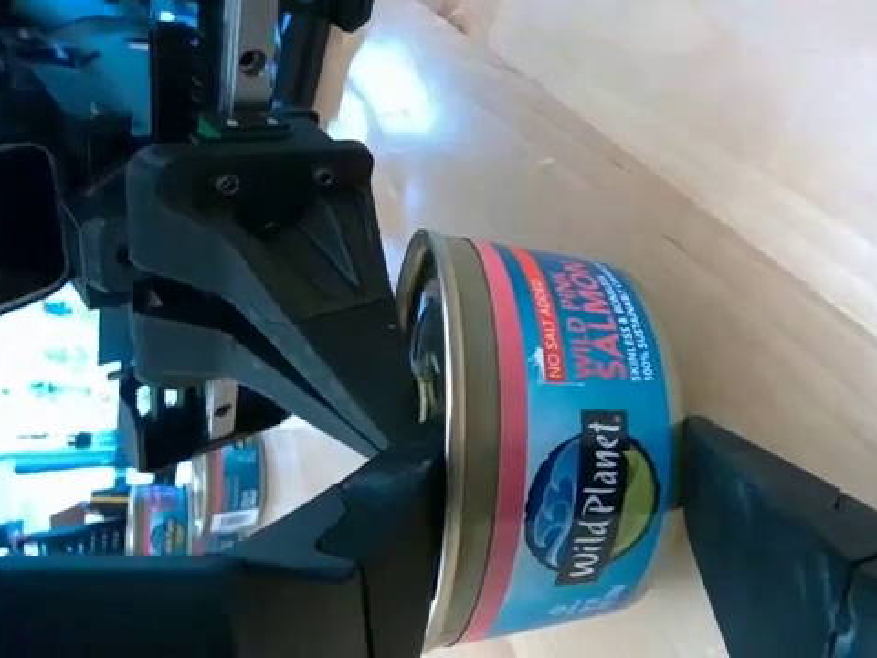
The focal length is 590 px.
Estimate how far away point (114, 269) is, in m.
0.144
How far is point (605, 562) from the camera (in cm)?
9.8
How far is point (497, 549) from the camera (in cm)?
9.0
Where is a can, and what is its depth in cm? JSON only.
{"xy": [539, 359], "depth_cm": 9.5}
